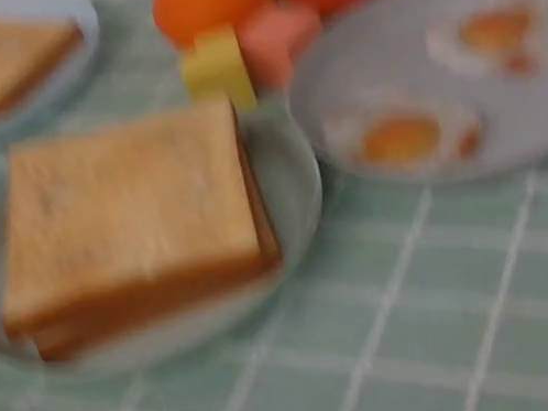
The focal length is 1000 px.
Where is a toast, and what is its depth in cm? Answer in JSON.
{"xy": [139, 228], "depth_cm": 44.7}
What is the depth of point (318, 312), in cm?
43.8
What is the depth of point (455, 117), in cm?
50.6
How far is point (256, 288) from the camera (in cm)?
44.6
